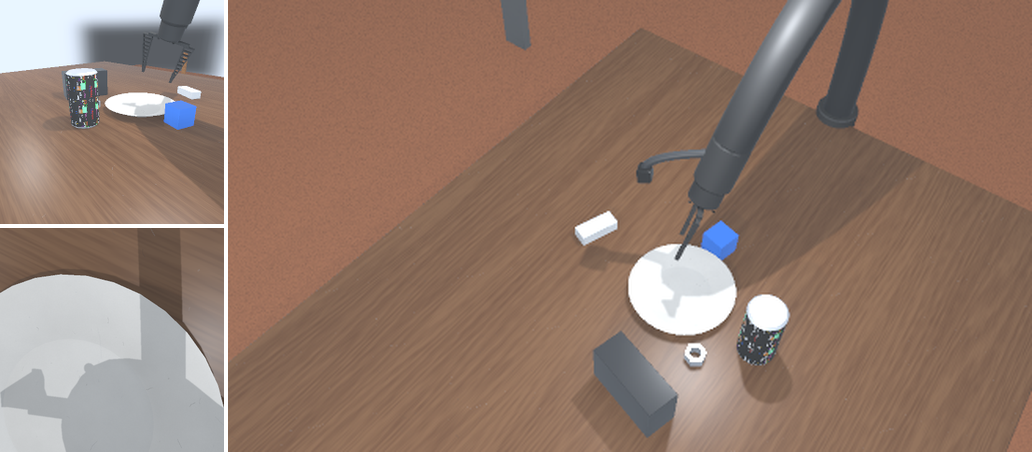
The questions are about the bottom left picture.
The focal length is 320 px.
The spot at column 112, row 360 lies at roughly 8.2 in from the camera.
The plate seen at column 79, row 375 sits 8.4 in from the camera.
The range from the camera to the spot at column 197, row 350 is 7.1 in.
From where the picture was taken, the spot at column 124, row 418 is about 8.3 in away.
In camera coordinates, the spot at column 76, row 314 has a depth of 7.9 in.
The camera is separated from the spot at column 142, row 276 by 7.8 in.
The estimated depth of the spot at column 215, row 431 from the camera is 7.3 in.
